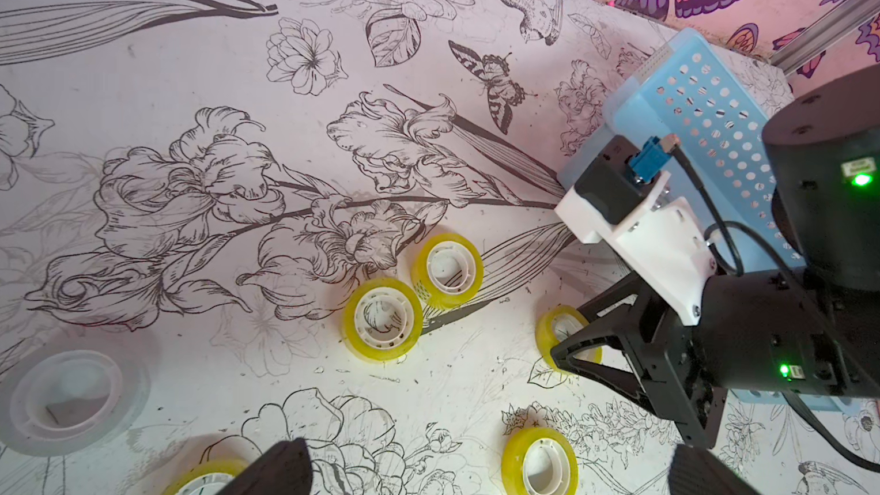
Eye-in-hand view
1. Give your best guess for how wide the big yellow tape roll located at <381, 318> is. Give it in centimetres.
4.6 cm
